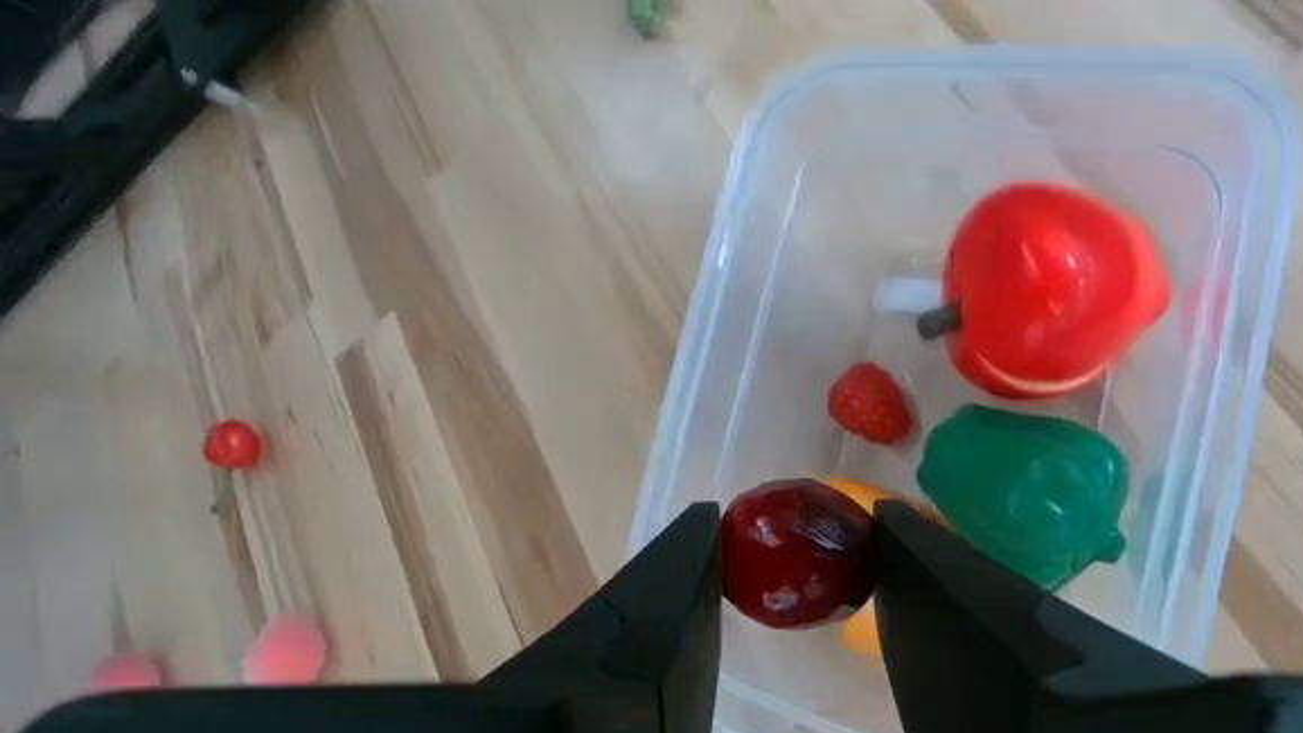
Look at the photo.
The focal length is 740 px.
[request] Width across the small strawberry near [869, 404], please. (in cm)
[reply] 3.0
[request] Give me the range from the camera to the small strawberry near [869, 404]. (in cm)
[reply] 23.3
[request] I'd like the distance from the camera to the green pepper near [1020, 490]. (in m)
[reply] 0.188
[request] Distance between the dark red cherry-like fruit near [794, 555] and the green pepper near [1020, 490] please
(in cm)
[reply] 11.2
